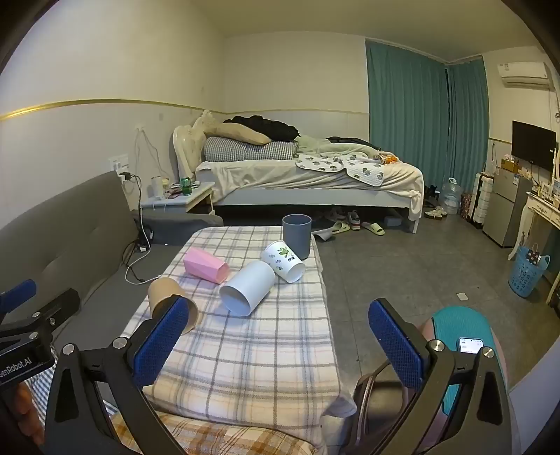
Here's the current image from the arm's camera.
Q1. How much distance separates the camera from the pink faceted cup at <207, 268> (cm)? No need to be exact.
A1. 45 centimetres

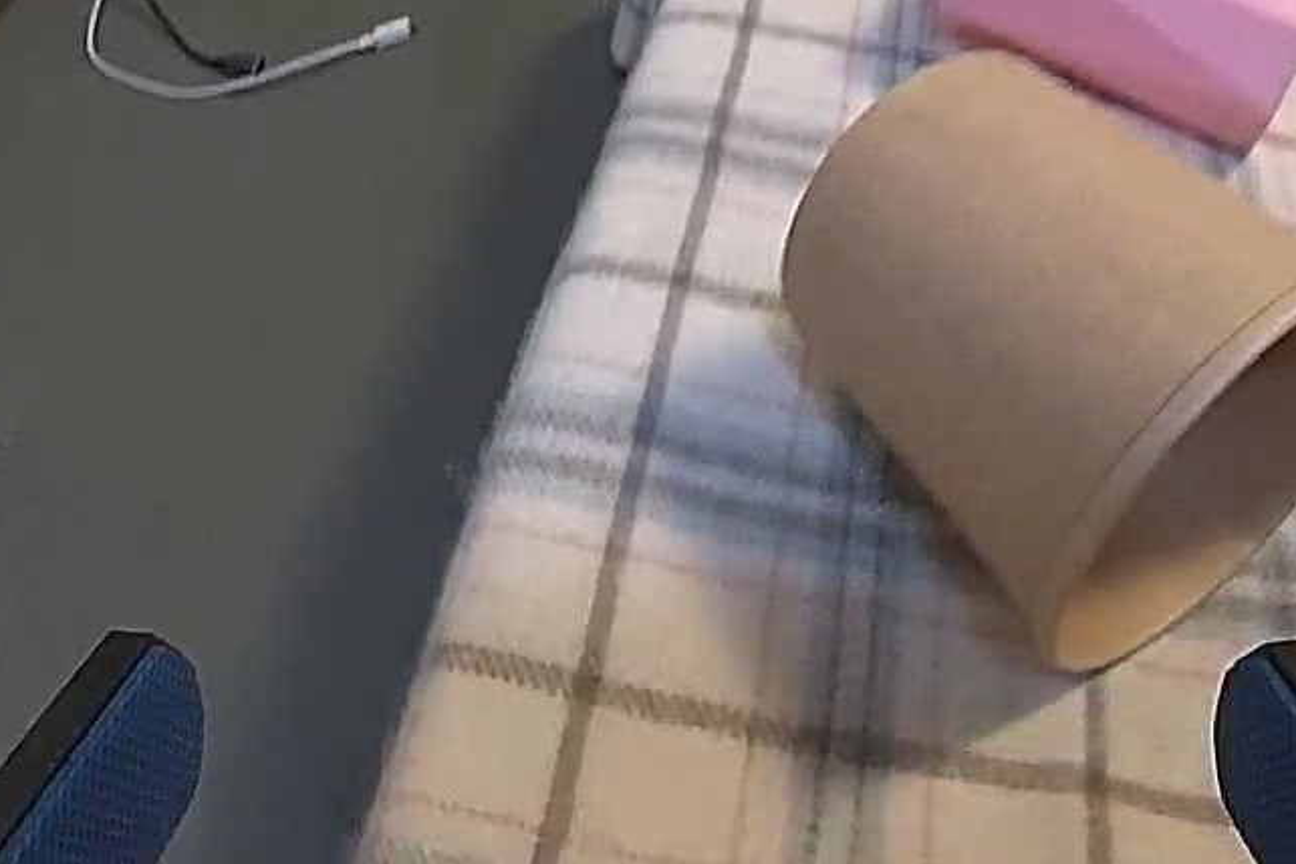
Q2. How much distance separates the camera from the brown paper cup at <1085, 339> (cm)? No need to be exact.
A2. 18 centimetres

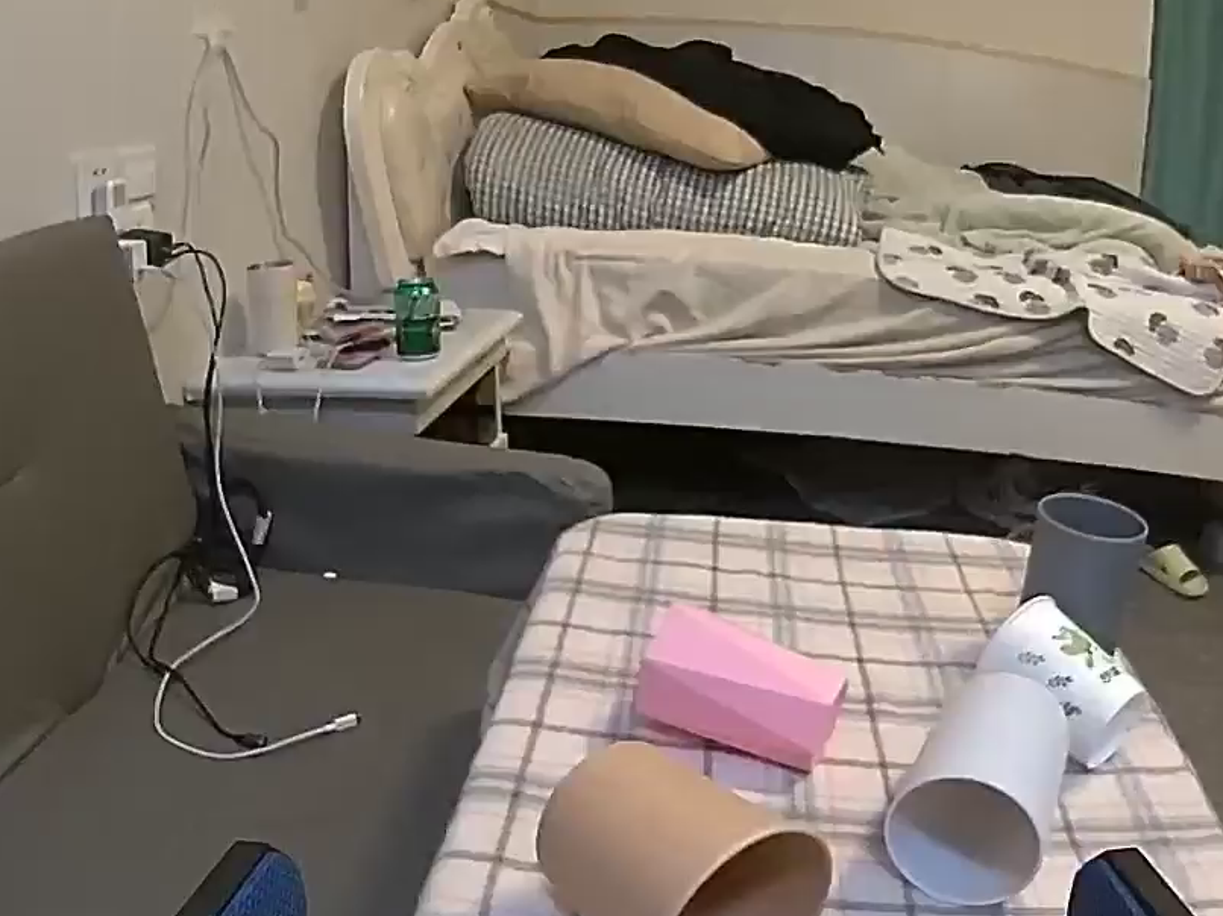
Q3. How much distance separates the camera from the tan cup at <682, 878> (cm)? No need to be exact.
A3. 30 centimetres

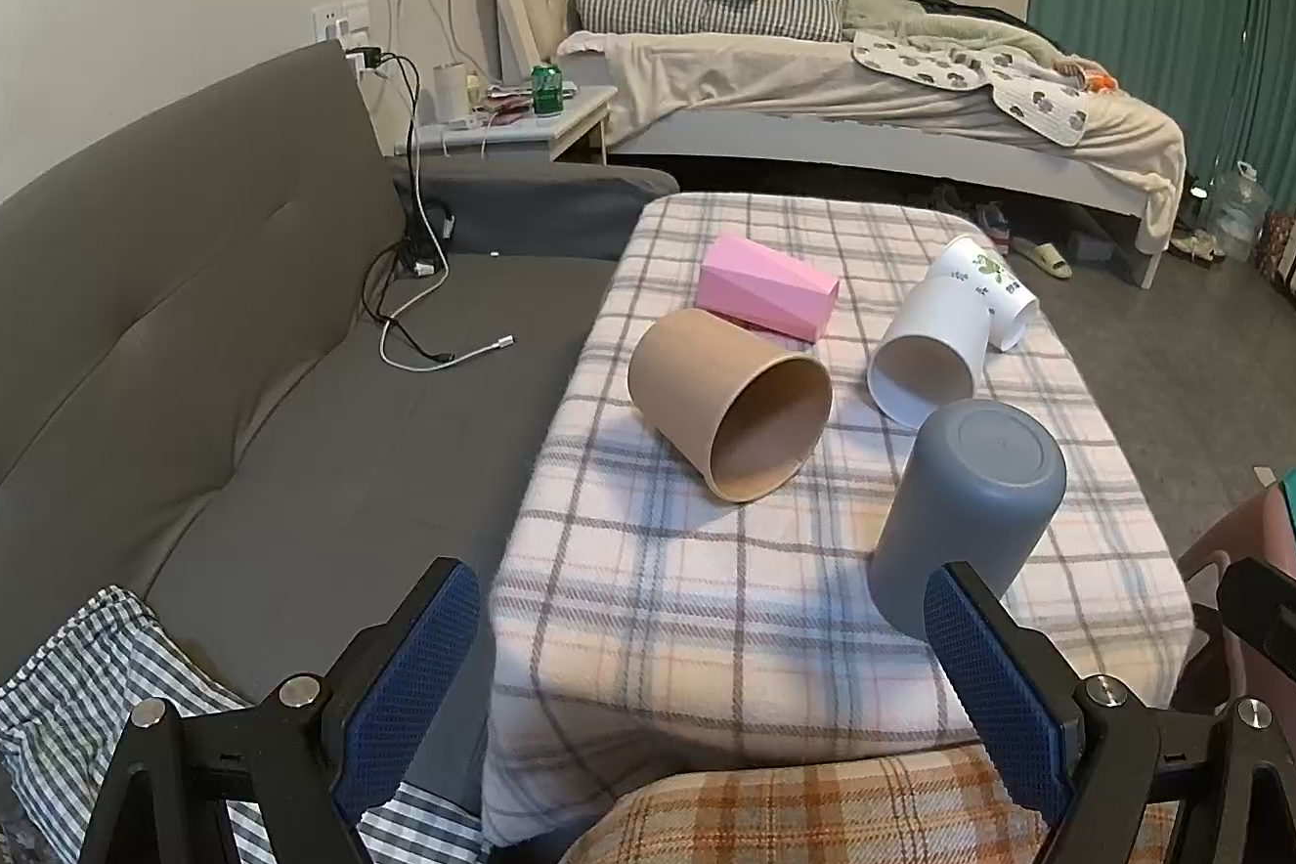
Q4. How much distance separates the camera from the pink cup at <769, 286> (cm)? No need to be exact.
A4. 43 centimetres

